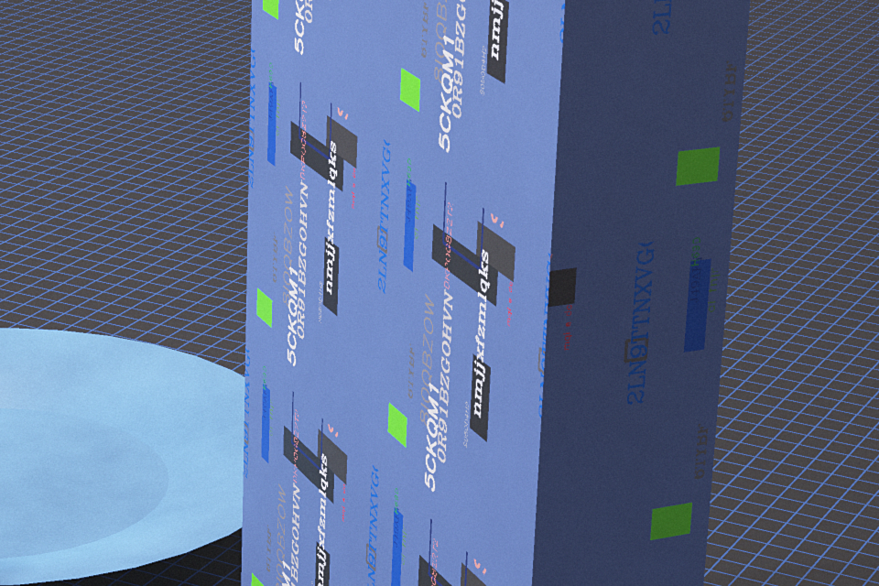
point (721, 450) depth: 114 cm
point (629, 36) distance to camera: 72 cm
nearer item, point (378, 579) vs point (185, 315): point (378, 579)
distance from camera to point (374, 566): 86 cm
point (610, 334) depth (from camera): 75 cm
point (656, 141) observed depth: 73 cm
